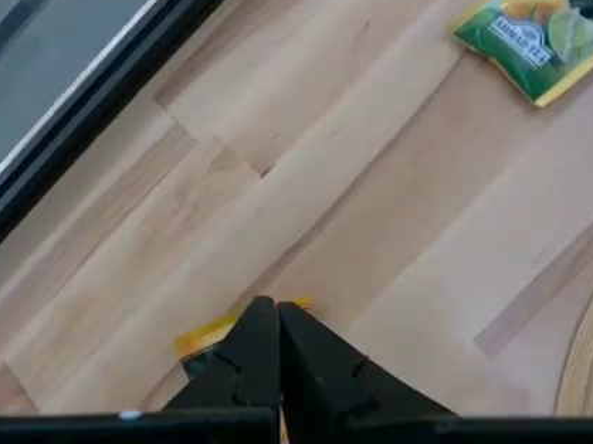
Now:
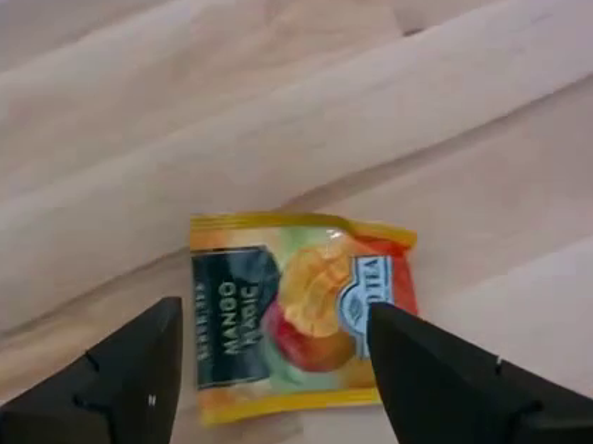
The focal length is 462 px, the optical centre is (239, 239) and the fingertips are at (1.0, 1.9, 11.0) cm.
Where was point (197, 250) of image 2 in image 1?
[187, 355]
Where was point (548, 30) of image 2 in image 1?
[343, 136]
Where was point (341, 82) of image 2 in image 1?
[236, 221]
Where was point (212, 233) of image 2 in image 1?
[191, 343]
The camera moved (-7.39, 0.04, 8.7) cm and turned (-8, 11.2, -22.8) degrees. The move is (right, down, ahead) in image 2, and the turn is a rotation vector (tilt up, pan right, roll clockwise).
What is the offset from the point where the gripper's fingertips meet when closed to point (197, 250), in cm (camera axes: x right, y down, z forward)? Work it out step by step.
In image 1: (187, 355)
Lens distortion: small
Without the rotation = (187, 355) rotated by (8, -11.2, 22.8) degrees = (67, 246)
Shift in x = 67 - 197 = -130 px
Pixels from centre = 67 - 239 = -172 px
Depth = (focal length * move right - pixels from centre * move ahead) / shift = (462 * (-7.39) - (-172) * 8.7) / (-130) = (-3414.18 - (-1496.4)) / (-130) = -1917.78 / (-130) = 14.8 cm
Right of the camera = (x - centre x) * depth / focal length = (197 - 239) * 14.8 / 462 = -1.3 cm
Down from the camera = (y - centre y) * depth / focal length = (250 - 239) * 14.8 / 462 = 0.4 cm
Offset = (right, down, depth) - fingertips = (-1.3, 0.4, 14.8) - (1.0, 1.9, 11.0) = (-2.3, -1.5, 3.8) cm
Between the fingers? no
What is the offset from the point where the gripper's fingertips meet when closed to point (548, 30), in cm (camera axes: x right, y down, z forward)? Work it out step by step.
In image 1: (343, 136)
Lens distortion: small
Without the rotation = (343, 136) rotated by (8, -11.2, 22.8) degrees = (299, 103)
Shift in x = 299 - 548 = -249 px
Pixels from centre = 299 - 239 = 60 px
Depth = (focal length * move right - pixels from centre * move ahead) / shift = (462 * (-7.39) - 60 * 8.7) / (-249) = (-3414.18 - 522) / (-249) = -3936.18 / (-249) = 15.8 cm
Right of the camera ~ 10.7 cm
Down from the camera ~ -7.3 cm
Offset = (right, down, depth) - fingertips = (10.7, -7.3, 15.8) - (1.0, 1.9, 11.0) = (9.7, -9.2, 4.8) cm
Between the fingers? no
